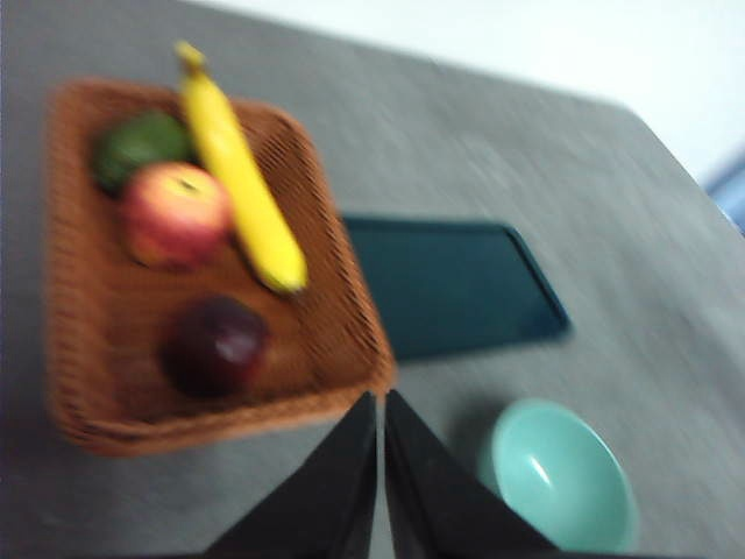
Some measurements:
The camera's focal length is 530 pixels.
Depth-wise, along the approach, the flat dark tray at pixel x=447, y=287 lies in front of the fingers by 38 cm.
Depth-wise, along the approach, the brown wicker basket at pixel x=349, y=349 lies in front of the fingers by 23 cm.
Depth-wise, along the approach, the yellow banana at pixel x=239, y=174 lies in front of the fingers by 30 cm.
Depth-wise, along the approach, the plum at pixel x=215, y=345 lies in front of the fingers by 17 cm.
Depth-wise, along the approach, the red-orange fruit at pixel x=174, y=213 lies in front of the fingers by 23 cm.
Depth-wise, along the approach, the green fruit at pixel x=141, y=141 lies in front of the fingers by 28 cm.
